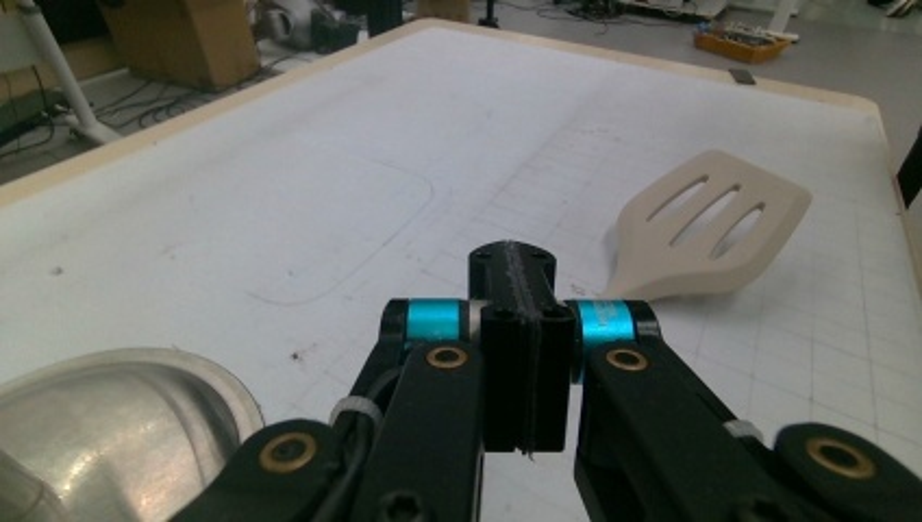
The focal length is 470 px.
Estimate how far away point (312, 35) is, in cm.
232.2
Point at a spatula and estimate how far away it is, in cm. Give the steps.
Pixel: (683, 249)
Opposite edges: (626, 206), (765, 269)
Span in the image = √((765 − 626)² + (269 − 206)²) = 153 px
Physical span ≈ 7.8 cm
Distance from the camera = focal length × physical span / span in the image = 470 × 7.8 / 153 = 24.0 cm
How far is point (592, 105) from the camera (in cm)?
44.3
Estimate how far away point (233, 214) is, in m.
0.300
